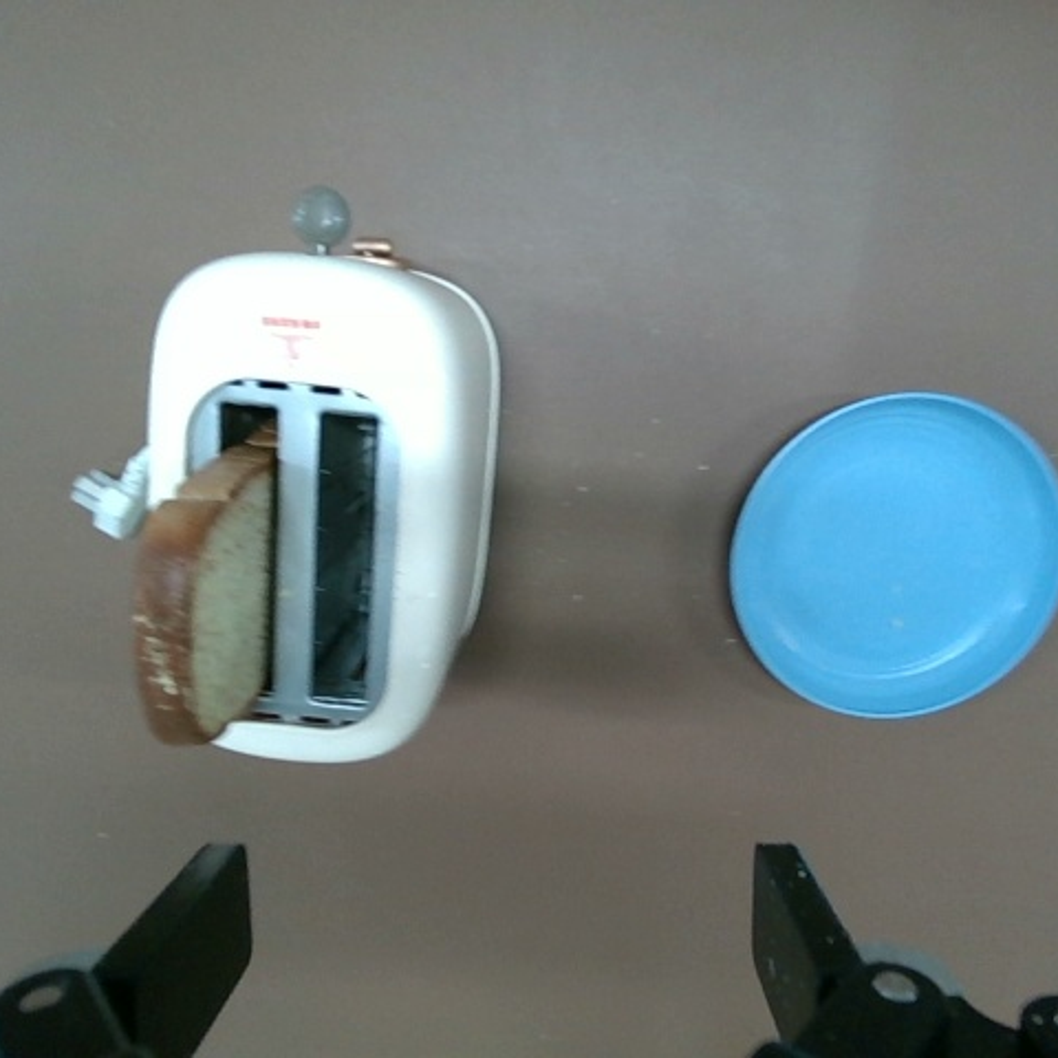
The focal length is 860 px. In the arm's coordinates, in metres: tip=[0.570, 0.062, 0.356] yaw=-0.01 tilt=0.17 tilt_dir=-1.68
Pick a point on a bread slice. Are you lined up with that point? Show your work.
Bread slice: at (206, 541)
Going straight down, the gripper lands at: (551, 484)
Error right in the picture ≈ -0.115 m
Error up in the picture ≈ 0.026 m, after correcting for the viewing angle (in raw pixels, the point is below the landing spot)
Picture right, in the arm's axes = (cos(yaw), sin(yaw)) = (cos(-0.01), sin(-0.01)) = (1.000, -0.010)
Picture up, in the arm's axes = (-sin(yaw), cos(yaw)) = (0.010, 1.000)
Move = error right × picture right + error up × picture up = -0.115 × (1.000, -0.010) + 0.026 × (0.010, 1.000) = (-0.115, 0.027) m
New position = tip + move = (0.570, 0.062) + (-0.115, 0.027) = (0.455, 0.089) m
Length of the move = √((-0.115)² + 0.027²) = 0.118 m
Lined up (within 0.02 m)? 0.118 ≥ 0.02, so no
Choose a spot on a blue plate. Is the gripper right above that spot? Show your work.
Blue plate: at (900, 545)
Going straight down, the gripper lands at: (551, 484)
Error right in the picture ≈ 0.211 m
Error up in the picture ≈ -0.039 m
Picture right, in the arm's axes = (cos(yaw), sin(yaw)) = (cos(-0.01), sin(-0.01)) = (1.000, -0.010)
Picture up, in the arm's axes = (-sin(yaw), cos(yaw)) = (0.010, 1.000)
Move = error right × picture right + error up × picture up = 0.211 × (1.000, -0.010) + (-0.039) × (0.010, 1.000) = (0.211, -0.041) m
New position = tip + move = (0.570, 0.062) + (0.211, -0.041) = (0.781, 0.021) m
Length of the move = √(0.211² + (-0.041)²) = 0.215 m
Lined up (within 0.02 m)? 0.215 ≥ 0.02, so no
